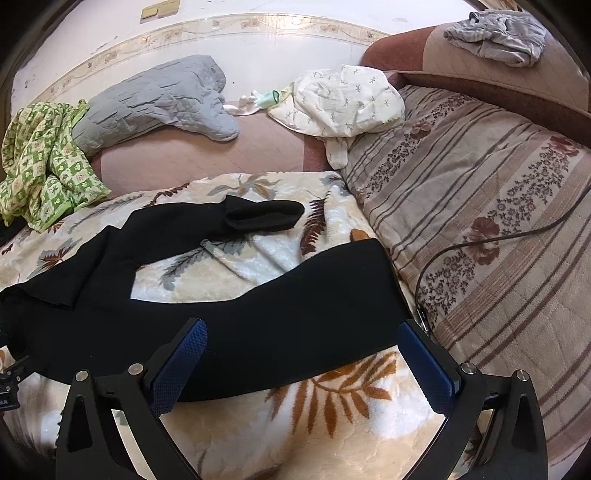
The camera's distance to point 372,355 comes out to 17.3 centimeters.
distance from point 372,355 to point 366,388 is roughly 2.9 centimeters
Straight-line distance, point 395,98 to point 188,273: 55.4 centimeters.
As for point 411,305 and point 395,98, the farther away is point 395,98.
The direct distance between point 411,305 and point 158,193 works out to 54.0 centimeters.
Point 386,157 sits 40.7 centimeters from the camera.
The depth of point 188,273 is 27.1 centimeters.
Point 158,193 appears at a camera distance of 43.8 centimeters.
